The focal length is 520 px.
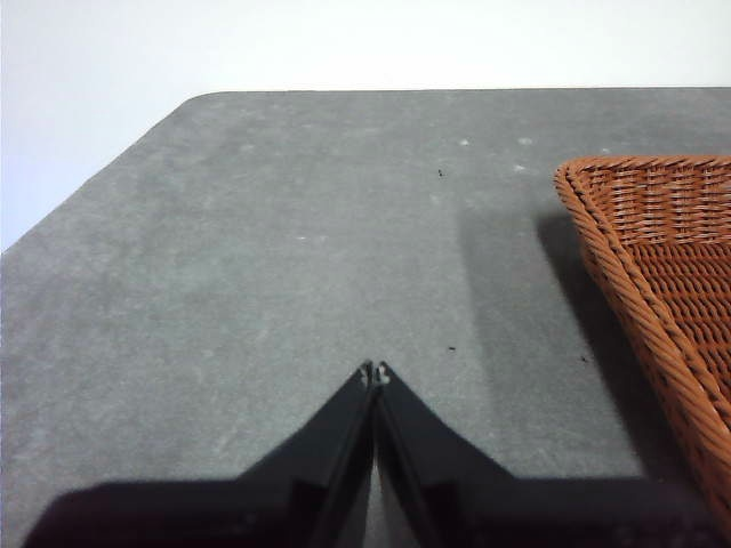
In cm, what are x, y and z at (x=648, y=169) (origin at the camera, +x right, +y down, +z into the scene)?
(18.9, -7.3, 35.9)

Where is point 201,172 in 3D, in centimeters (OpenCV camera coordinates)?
(-17.1, -10.1, 51.5)

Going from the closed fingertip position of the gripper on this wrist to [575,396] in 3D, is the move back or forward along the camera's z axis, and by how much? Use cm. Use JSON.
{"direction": "forward", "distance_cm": 13.7}

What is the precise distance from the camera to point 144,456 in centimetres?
24.7

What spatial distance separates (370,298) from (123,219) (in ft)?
0.786

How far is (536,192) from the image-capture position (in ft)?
1.508

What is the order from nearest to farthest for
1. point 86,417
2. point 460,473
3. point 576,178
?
point 460,473, point 86,417, point 576,178

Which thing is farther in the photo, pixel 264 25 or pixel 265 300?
pixel 264 25

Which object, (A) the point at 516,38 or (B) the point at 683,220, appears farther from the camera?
(A) the point at 516,38

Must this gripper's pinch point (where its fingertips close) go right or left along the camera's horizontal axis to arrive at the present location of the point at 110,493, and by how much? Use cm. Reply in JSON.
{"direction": "left", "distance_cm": 2.8}

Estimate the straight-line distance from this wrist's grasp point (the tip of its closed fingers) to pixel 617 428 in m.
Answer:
0.174

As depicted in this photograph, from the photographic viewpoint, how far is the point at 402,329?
0.316 metres

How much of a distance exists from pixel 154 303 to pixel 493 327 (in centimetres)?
22.0

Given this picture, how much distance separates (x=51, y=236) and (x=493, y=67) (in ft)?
1.850

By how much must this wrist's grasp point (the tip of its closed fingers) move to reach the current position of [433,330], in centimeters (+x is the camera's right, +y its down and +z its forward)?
(3.6, 0.7, 18.1)

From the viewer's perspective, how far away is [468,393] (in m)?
0.273

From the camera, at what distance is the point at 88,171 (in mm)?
797

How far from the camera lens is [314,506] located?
0.209ft

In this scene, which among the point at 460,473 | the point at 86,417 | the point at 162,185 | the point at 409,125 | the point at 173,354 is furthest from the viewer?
the point at 409,125

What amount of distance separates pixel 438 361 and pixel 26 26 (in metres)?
0.727

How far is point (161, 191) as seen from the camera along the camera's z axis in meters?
0.483

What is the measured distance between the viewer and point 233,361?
0.297m

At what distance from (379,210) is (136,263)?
7.66 inches

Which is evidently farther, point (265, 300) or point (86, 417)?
point (265, 300)

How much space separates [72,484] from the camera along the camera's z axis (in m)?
0.236

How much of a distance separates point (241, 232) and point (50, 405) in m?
0.187

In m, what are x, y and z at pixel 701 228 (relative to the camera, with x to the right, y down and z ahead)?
(0.230, -0.032, 0.366)
